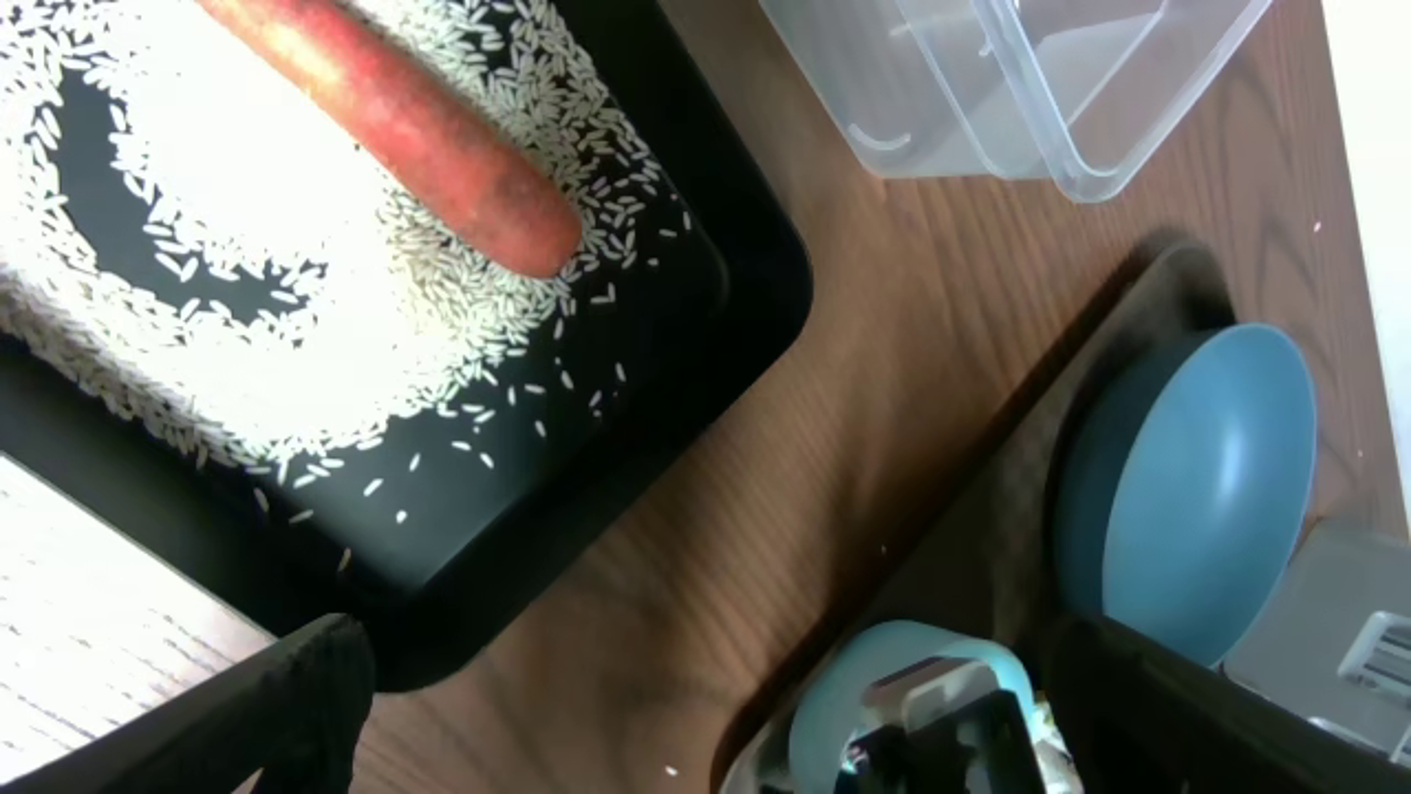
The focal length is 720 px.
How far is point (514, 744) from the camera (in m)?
0.264
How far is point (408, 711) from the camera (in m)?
0.243
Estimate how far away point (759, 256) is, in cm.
24.7
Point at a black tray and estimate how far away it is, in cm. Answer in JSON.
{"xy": [444, 576], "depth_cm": 23.3}
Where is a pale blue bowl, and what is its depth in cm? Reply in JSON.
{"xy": [1187, 464], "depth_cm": 43.1}
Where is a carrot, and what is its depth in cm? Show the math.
Location: (384, 98)
Edge pixels: (367, 148), (432, 76)
Size in the image = √((432 − 367)² + (148 − 76)²) = 97 px
Real size ≈ 2.6 cm
Distance = focal length × real size ÷ size in the image = 720 × 2.6 ÷ 97 = 19.3 cm
